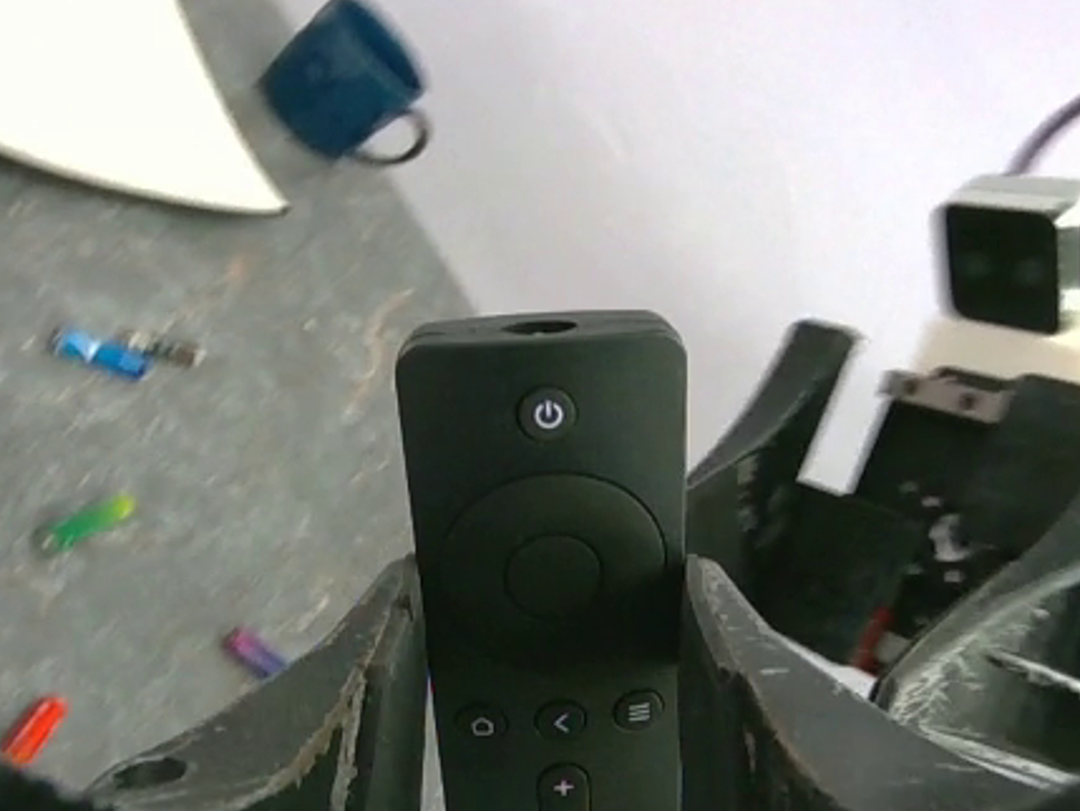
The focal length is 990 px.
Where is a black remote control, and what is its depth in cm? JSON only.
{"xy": [542, 424], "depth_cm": 13.5}
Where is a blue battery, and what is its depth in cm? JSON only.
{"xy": [71, 343], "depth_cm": 42.7}
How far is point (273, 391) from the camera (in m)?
0.539
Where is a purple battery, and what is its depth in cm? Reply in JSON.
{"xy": [240, 640], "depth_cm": 42.1}
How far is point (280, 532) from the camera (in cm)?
48.7
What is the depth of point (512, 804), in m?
0.156
